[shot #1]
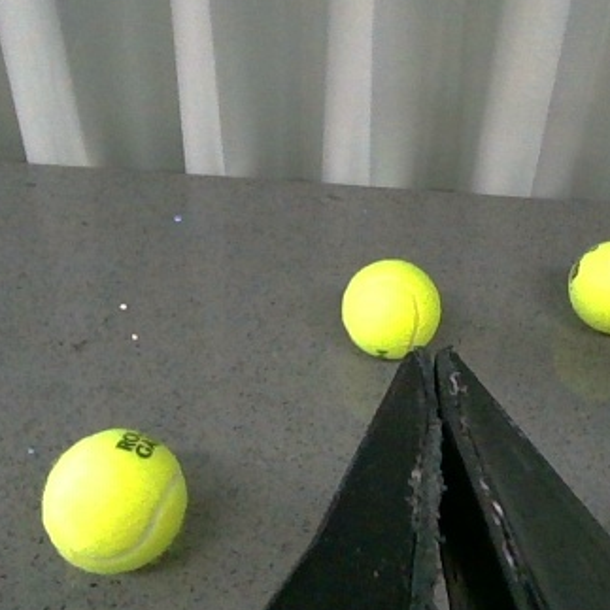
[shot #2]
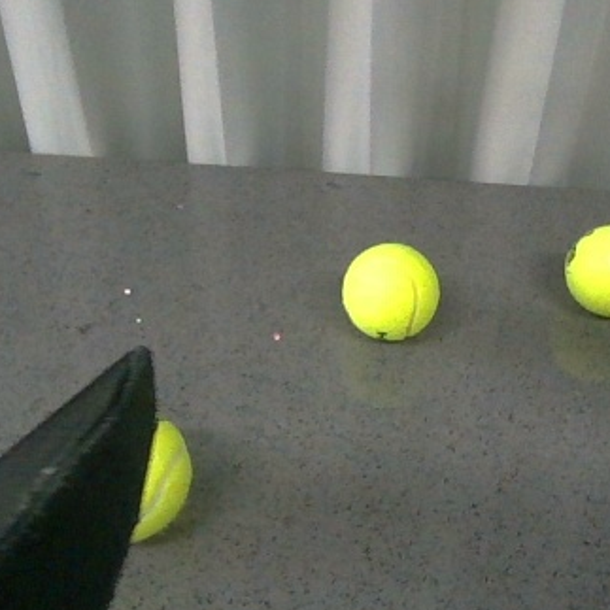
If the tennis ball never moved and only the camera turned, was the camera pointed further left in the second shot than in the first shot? Yes.
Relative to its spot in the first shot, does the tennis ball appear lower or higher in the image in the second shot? Higher.
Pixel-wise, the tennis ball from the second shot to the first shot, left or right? Left.
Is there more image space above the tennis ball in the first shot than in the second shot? Yes.
